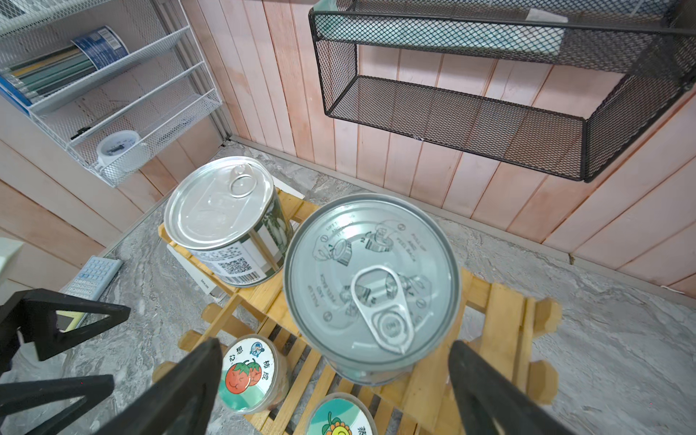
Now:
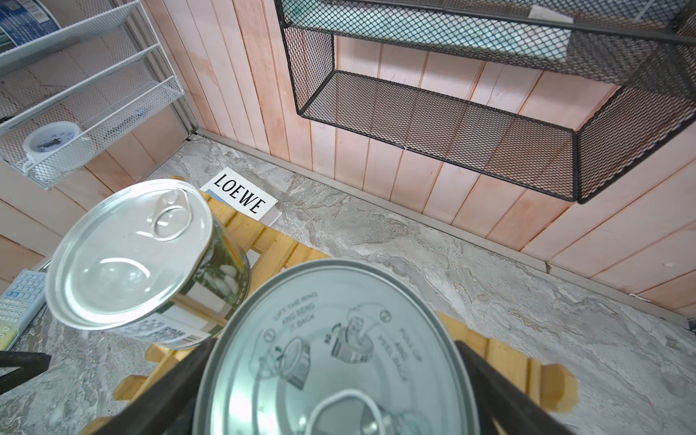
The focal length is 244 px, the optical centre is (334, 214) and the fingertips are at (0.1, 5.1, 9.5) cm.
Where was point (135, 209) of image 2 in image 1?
[216, 177]
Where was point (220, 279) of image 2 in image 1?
[276, 228]
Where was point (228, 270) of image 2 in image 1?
[281, 224]
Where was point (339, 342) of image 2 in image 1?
[370, 241]
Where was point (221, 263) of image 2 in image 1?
[277, 216]
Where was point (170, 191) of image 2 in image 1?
[239, 165]
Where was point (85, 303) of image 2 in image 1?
[190, 235]
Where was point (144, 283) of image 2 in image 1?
[228, 223]
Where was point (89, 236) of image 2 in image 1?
[188, 192]
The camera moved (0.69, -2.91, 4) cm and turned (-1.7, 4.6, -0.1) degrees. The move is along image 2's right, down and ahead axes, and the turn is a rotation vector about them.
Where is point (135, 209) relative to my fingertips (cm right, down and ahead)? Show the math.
Same point in image 1: (216, 177)
Lens distortion: small
Corrected for the turn = (216, 177) rotated by (1.7, -4.6, 0.1) degrees = (190, 168)
Parallax in x = 190 - 135 = 55 px
Pixels from centre = 190 - 334 = -144 px
Depth = (focal length * move right - pixels from centre * move ahead) / parallax = (244 * 0.69 - (-144) * 4) / 55 = (168.36 - (-576)) / 55 = 744.36 / 55 = 13.5 cm
Right of the camera = (x - centre x) * depth / focal length = (135 - 334) * 13.5 / 244 = -11.0 cm
Down from the camera = (y - centre y) * depth / focal length = (209 - 214) * 13.5 / 244 = -0.3 cm
From the fingertips = (right, down, depth) - fingertips = (-11.0, -0.3, 13.5) - (0.1, 5.1, 9.5) = (-11.1, -5.4, 4.0) cm
Between the fingers? no
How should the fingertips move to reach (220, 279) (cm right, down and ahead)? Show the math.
Same point in image 1: (276, 228)
Lens distortion: small
Corrected for the turn = (276, 228) rotated by (1.7, -4.6, 0.1) degrees = (255, 221)
Parallax in y = 221 - 279 = -58 px
Pixels from centre = 221 - 214 = 7 px
Depth = (focal length * move down - pixels from centre * move ahead) / parallax = (244 * (-2.91) - 7 * 4) / (-58) = (-710.04 - 28) / (-58) = -738.04 / (-58) = 12.7 cm
Right of the camera ~ -5.9 cm
Down from the camera ~ 3.2 cm
From the fingertips = (right, down, depth) - fingertips = (-5.9, 3.2, 12.7) - (0.1, 5.1, 9.5) = (-6.0, -1.9, 3.2) cm
Between the fingers? no
